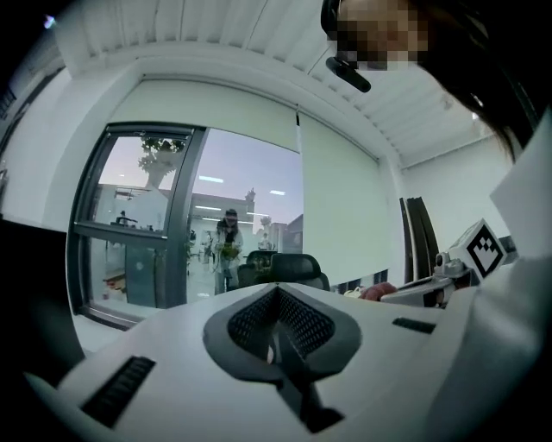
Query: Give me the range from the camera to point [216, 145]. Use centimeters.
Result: The depth is 86.8cm.
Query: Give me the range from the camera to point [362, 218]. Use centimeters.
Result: The depth is 135.5cm.
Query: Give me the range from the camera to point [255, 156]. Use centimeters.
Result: The depth is 97.4cm.
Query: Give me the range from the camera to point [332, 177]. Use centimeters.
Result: The depth is 124.5cm.
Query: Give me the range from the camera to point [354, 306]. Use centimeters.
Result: The depth is 6.1cm.
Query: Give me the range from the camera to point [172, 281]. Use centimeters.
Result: The depth is 60.4cm.
